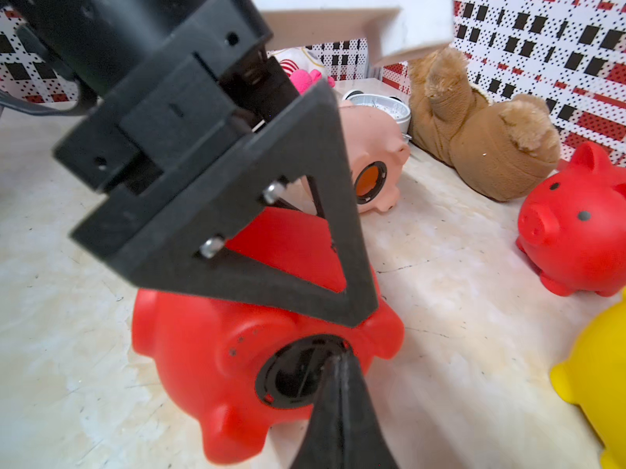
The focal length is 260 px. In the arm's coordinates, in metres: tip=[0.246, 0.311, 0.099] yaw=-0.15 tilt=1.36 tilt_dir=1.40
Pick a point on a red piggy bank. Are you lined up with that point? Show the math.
Red piggy bank: at (606, 222)
Spot straight below the gripper: (320, 453)
Gap right in the image ≈ 0.203 m
Gap up in the image ≈ 0.120 m
Image right, in the arm's axes = (cos(yaw), sin(yaw)) = (cos(-0.15), sin(-0.15)) = (0.989, -0.149)
Image up, in the arm's axes = (-sin(yaw), cos(yaw)) = (0.149, 0.989)
Move = gap right * image right + gap up * image up = 0.203 * (0.989, -0.149) + 0.120 * (0.149, 0.989) = (0.219, 0.088) m
Goal = tip + move = (0.246, 0.311) + (0.219, 0.088) = (0.465, 0.399) m
Length of the move = sqrt(0.219^2 + 0.088^2) = 0.236 m
Lined up (within 0.02 m)? 0.236 >= 0.02, so no
